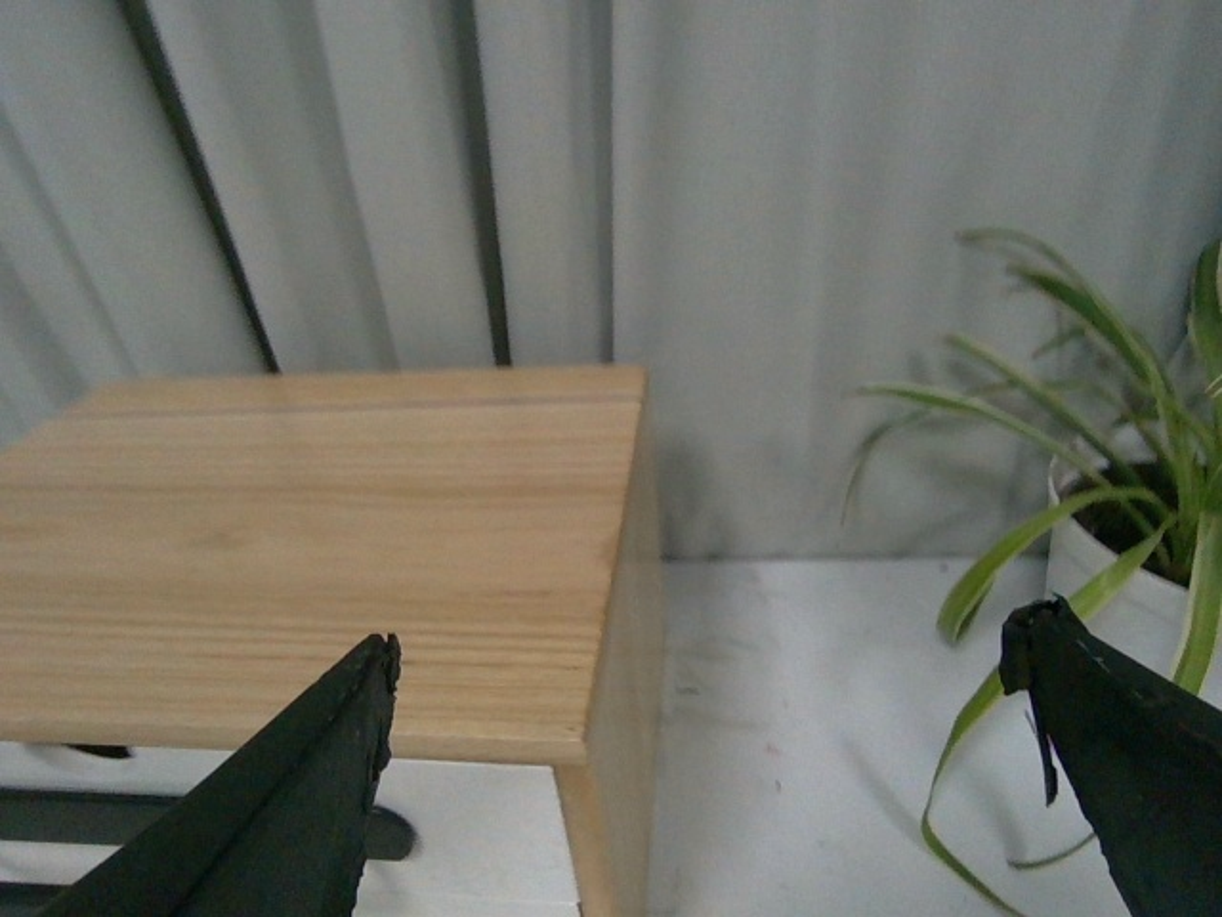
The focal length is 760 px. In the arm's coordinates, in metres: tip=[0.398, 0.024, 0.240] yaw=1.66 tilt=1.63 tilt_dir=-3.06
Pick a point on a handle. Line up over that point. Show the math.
Handle: pixel (67, 818)
Going straight down, the gripper lands: below the image
Gap right in the image: about -0.209 m
Gap up in the image: about 0.101 m
Image right, in the arm's axes = (cos(yaw), sin(yaw)) = (cos(1.66), sin(1.66)) = (-0.089, 0.996)
Image up, in the arm's axes = (-sin(yaw), cos(yaw)) = (-0.996, -0.089)
Move = gap right * image right + gap up * image up = -0.209 * (-0.089, 0.996) + 0.101 * (-0.996, -0.089) = (-0.082, -0.217) m
New position = tip + move = (0.398, 0.024) + (-0.082, -0.217) = (0.316, -0.193) m
Length of the move = sqrt((-0.082)^2 + (-0.217)^2) = 0.232 m
Lined up to begin with (within 0.02 m)? 0.232 >= 0.02, so no
